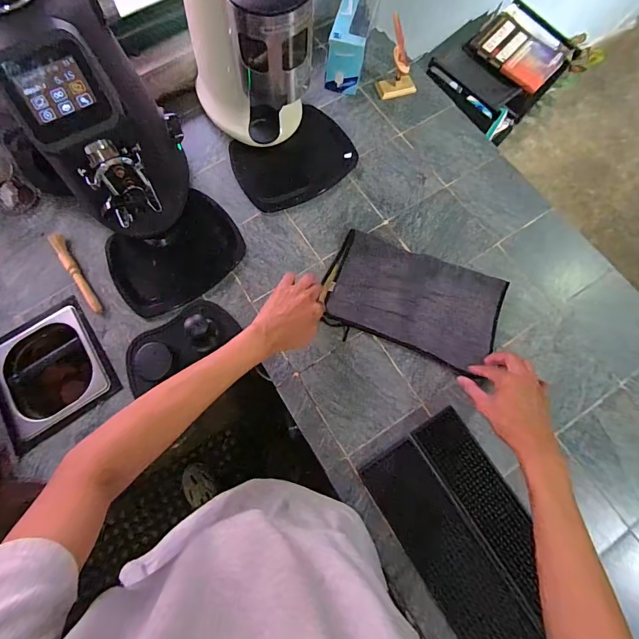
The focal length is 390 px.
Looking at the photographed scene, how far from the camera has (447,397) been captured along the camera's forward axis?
0.682 m

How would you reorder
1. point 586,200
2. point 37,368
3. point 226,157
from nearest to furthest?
point 37,368 → point 226,157 → point 586,200

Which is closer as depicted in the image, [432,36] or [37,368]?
[37,368]

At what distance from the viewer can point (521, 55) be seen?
45.30 inches

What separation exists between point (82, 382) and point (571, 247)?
0.953m

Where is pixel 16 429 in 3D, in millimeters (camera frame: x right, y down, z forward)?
(-505, 177, 627)

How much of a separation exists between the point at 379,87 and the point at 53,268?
2.571ft

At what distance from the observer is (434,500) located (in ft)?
2.194

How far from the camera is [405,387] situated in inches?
27.13

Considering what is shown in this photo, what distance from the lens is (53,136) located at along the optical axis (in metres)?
0.390

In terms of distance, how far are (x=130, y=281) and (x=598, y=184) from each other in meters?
2.165

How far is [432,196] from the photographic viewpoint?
77.9cm

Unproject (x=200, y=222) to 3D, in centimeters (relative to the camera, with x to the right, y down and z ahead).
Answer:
(-23.6, -19.5, 72.0)

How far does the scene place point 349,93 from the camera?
0.821m

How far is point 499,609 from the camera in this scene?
2.091ft

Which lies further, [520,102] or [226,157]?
[520,102]

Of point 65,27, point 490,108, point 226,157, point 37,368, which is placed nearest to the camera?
point 65,27

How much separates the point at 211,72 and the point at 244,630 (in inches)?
31.69

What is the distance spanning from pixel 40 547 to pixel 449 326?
0.621 m

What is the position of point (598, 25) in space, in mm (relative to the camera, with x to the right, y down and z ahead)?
(1451, -1554, 1989)

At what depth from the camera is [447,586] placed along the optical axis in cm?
64.4

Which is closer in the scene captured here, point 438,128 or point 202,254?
point 202,254

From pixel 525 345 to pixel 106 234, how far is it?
794 mm
